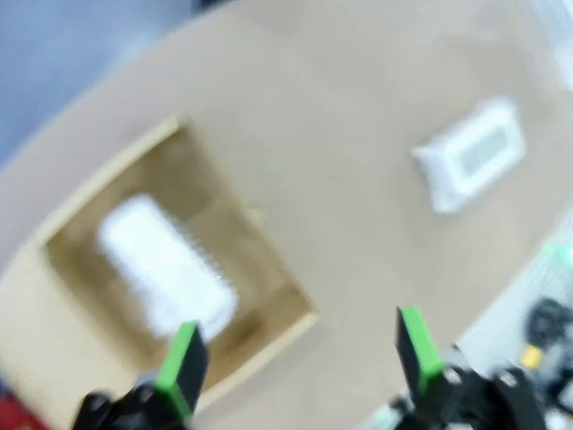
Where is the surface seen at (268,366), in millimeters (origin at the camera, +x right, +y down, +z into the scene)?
(-24, 198, 426)

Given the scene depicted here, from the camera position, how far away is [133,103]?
1.173 ft

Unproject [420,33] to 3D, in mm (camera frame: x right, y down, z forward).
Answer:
(187, -258, 423)

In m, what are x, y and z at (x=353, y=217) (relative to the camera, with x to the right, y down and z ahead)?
(0.083, 0.003, 0.431)

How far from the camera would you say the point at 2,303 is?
288 mm

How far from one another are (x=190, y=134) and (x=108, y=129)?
0.098 metres

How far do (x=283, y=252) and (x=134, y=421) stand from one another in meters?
0.334

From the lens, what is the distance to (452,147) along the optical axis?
1.288ft

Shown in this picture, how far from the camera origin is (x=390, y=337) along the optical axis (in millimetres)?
465

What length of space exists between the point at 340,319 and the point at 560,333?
2.523 ft

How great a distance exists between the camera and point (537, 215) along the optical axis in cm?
51.7

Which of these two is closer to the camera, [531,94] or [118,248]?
[118,248]

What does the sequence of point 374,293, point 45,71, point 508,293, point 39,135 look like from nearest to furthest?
point 39,135, point 374,293, point 508,293, point 45,71

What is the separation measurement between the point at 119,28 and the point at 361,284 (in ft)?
4.225

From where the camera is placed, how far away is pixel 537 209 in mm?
514

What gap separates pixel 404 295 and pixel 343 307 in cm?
9.3

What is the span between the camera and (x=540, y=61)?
19.03 inches

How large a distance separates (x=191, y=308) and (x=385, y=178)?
282 millimetres

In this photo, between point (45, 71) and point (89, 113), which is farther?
point (45, 71)

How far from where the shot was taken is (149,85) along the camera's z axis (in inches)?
14.13

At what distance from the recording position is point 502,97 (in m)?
0.468

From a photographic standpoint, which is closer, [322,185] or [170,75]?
[170,75]

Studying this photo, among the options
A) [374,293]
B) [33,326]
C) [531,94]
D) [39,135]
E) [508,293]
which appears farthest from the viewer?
[508,293]
